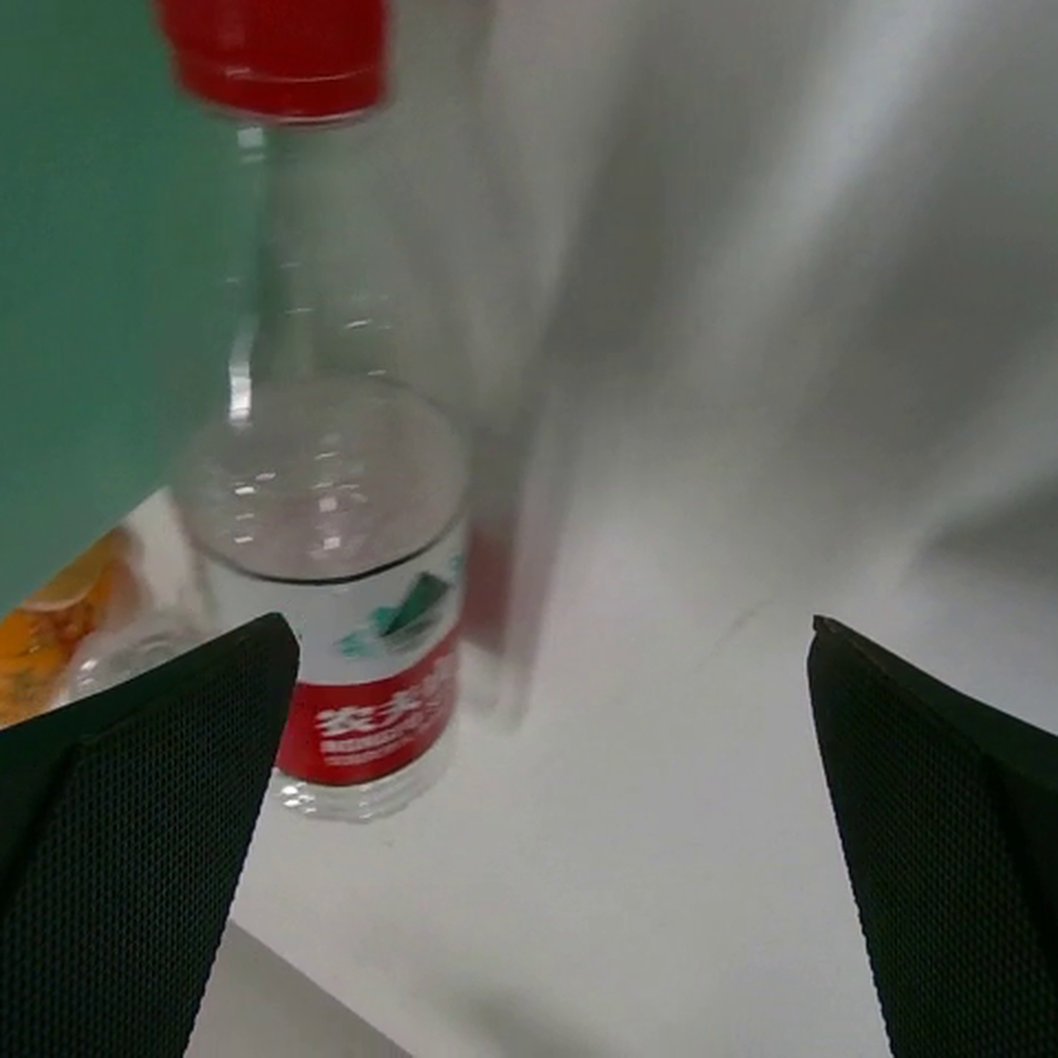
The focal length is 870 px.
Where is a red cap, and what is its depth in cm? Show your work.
Pixel: (287, 60)
Opposite edges: (175, 60), (386, 60)
Size in pixels = 386 - 175 = 211 px
True size: about 2.9 cm
Distance = focal length * true size / size in pixels = 870 * 2.9 / 211 = 12.0 cm
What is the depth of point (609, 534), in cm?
20.6
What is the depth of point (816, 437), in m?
0.16
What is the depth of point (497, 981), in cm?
48.9
